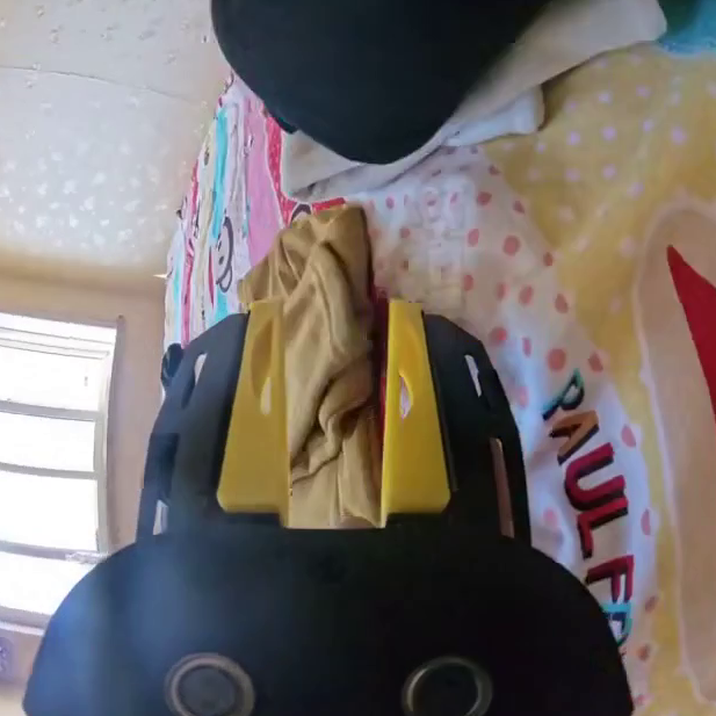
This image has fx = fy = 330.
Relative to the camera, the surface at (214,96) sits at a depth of 1050 millimeters.
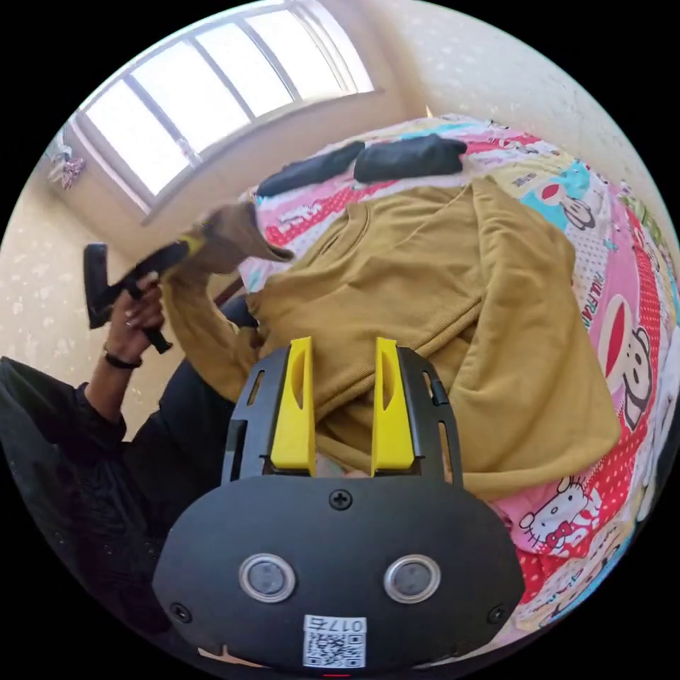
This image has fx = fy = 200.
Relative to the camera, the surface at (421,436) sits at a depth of 66 millimeters.
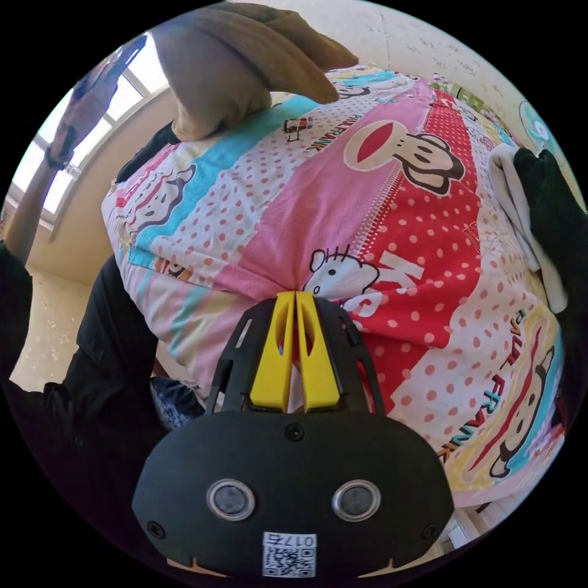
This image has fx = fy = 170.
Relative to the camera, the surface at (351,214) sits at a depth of 162 millimeters.
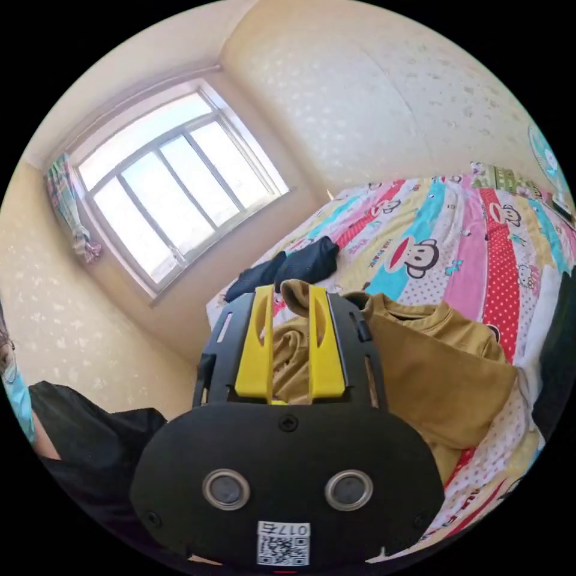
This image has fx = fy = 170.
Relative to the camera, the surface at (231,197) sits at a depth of 1710 millimeters.
